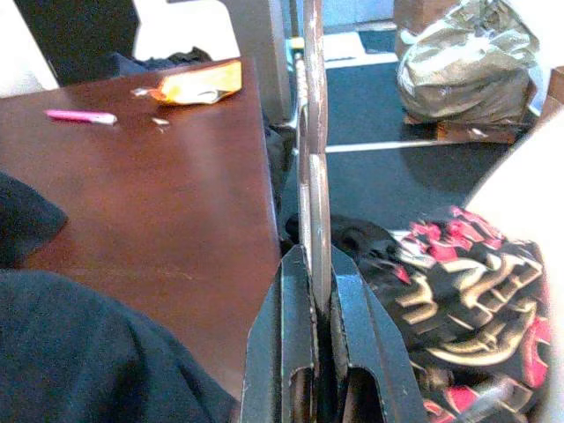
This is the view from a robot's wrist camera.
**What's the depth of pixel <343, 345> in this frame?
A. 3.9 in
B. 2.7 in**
B

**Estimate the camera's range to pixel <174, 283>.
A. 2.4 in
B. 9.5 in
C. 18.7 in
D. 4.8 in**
B

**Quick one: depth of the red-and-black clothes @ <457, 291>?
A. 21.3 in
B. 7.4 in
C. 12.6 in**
C

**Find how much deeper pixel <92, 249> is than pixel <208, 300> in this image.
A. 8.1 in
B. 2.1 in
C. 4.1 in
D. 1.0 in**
B

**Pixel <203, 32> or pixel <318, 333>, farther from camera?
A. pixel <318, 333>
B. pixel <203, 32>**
B

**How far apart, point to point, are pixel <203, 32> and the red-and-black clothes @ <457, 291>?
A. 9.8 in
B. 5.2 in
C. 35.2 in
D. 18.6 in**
C

